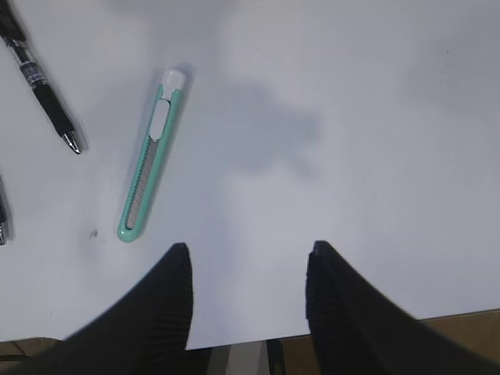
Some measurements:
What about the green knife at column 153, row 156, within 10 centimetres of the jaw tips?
No
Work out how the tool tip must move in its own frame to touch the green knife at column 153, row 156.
6.4 centimetres to the left; 2.9 centimetres down; 15.5 centimetres forward
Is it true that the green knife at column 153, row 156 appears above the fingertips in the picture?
Yes
